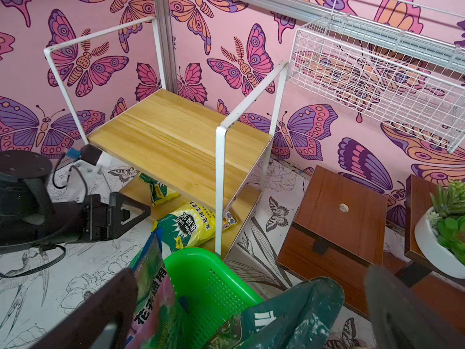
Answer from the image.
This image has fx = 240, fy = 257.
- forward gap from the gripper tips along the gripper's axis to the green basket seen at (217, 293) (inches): 8.3
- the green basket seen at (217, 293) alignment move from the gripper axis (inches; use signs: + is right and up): (-2.6, -12.8)
